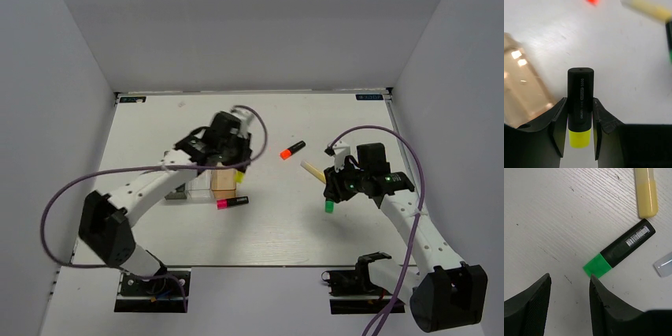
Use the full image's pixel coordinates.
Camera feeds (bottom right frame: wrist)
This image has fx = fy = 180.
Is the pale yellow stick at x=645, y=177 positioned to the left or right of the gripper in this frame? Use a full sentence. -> Compared with the jaws, the pale yellow stick at x=645, y=177 is off to the right.
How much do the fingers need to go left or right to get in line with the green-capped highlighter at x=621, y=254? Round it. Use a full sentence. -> The lateral shift required before the jaws line up with the green-capped highlighter at x=621, y=254 is 6 cm right.
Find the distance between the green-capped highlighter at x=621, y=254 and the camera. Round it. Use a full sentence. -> From where the picture was taken, the green-capped highlighter at x=621, y=254 is about 24 cm away.
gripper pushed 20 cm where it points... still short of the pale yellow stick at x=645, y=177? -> no
